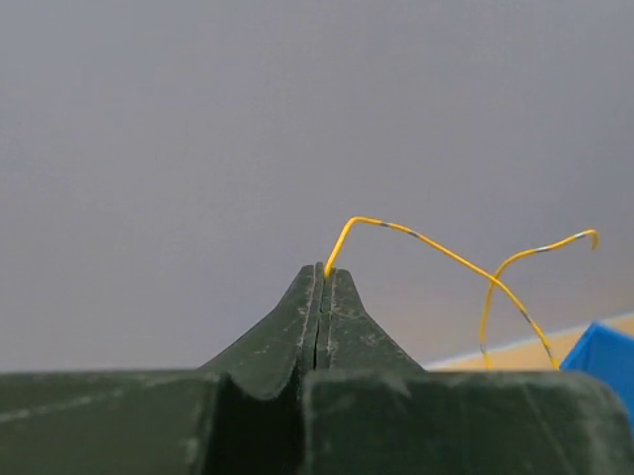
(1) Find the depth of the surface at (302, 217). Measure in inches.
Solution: approx. 27.3 inches
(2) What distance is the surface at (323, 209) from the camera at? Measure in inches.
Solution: approx. 27.3 inches
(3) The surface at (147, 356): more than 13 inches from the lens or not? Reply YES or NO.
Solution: YES
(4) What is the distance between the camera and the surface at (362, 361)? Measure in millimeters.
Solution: approx. 81 millimeters
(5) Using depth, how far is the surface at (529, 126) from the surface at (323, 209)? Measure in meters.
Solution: approx. 0.308 meters
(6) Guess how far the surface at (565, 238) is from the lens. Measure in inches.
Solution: approx. 31.8 inches
